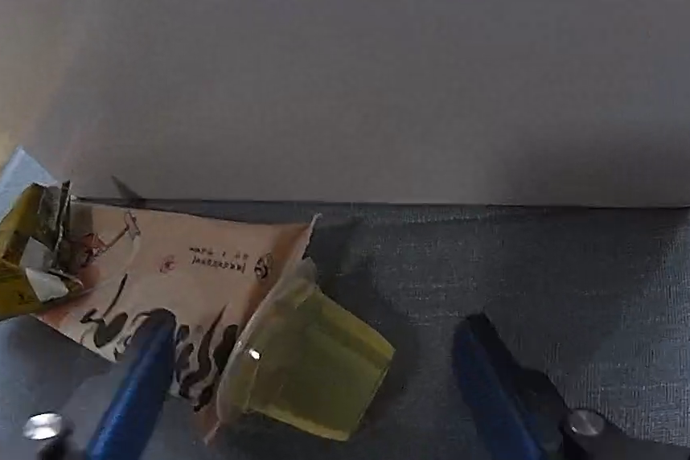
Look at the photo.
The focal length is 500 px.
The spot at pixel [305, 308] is 1 inch above the table.
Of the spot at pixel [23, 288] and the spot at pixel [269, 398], the spot at pixel [23, 288] is higher.
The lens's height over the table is 5 inches.
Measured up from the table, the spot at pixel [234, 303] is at 1 inch.
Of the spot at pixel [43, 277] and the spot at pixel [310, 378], the spot at pixel [43, 277] is higher.
